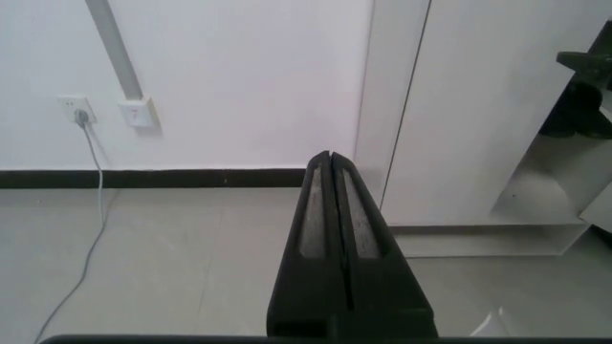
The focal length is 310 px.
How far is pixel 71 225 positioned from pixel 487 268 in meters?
0.967

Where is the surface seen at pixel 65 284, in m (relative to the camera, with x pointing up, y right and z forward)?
(-0.227, -0.492, 0.639)

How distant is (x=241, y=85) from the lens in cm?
65.2

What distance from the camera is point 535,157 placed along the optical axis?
727 millimetres

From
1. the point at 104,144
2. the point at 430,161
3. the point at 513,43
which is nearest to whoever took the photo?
the point at 513,43

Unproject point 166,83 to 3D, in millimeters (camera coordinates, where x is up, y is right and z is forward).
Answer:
(191, -282, 644)

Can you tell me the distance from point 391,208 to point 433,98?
222mm

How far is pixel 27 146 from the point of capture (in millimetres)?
732

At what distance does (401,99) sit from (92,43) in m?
0.580

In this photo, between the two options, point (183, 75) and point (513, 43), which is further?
point (183, 75)

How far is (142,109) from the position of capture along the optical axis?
0.655m

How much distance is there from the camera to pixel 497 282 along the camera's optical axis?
65.7 cm

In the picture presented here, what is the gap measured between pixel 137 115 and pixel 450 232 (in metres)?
0.746

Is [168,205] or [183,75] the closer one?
[183,75]

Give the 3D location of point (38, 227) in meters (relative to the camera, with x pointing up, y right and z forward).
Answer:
(-0.125, -0.625, 0.731)

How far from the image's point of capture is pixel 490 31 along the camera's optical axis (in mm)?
363

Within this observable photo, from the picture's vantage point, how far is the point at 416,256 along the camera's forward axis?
684 millimetres

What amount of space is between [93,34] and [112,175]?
345mm

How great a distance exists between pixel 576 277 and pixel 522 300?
155 mm

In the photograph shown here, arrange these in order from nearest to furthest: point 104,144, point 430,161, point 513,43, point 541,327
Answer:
point 513,43 < point 430,161 < point 541,327 < point 104,144

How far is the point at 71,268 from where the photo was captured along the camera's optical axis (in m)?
0.664

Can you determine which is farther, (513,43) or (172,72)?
(172,72)

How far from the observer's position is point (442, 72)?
392 mm
